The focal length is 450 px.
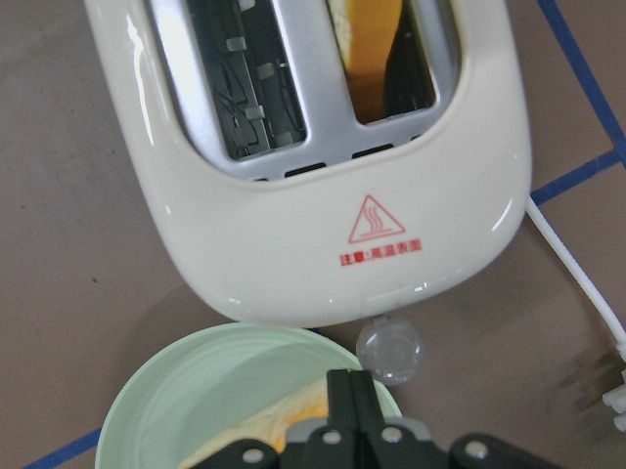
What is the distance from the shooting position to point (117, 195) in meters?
0.297

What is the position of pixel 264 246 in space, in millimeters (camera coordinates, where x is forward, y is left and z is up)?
(140, 17, -5)

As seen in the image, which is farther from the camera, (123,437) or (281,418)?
(123,437)

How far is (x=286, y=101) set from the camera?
0.164 meters

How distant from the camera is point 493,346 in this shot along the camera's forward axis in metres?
0.301

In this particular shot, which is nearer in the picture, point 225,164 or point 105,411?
point 225,164

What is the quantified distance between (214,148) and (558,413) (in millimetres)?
293

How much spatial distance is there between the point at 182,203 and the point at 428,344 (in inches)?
8.48

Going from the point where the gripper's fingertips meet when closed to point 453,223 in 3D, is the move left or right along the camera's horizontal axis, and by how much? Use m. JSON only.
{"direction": "right", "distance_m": 0.031}

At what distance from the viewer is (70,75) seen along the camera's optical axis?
294 mm

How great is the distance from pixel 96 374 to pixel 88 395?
1.5cm

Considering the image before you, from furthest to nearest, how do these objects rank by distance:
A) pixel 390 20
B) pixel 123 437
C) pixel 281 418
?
1. pixel 123 437
2. pixel 281 418
3. pixel 390 20

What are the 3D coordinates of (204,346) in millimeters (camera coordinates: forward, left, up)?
(289, 73, -74)

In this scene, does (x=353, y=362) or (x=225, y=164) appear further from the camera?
(x=353, y=362)

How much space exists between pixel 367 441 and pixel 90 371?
0.254m

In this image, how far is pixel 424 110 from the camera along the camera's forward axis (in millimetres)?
143

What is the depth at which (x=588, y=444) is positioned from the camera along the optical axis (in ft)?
0.998

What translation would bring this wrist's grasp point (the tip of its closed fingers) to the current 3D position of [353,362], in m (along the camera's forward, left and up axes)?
(0.120, -0.011, -0.021)

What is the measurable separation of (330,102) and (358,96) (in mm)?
18

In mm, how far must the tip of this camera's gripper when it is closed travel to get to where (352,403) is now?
29

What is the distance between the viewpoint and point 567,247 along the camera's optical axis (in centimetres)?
29.9

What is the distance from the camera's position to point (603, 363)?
0.991 feet

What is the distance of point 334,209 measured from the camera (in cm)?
14.0

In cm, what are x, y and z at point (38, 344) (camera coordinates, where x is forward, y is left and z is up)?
(30.0, 18.7, -7.6)

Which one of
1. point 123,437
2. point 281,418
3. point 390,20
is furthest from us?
point 123,437

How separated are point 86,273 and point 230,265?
7.98 inches

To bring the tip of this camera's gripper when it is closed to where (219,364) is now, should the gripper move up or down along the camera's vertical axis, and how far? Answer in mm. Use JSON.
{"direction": "down", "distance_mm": 27}
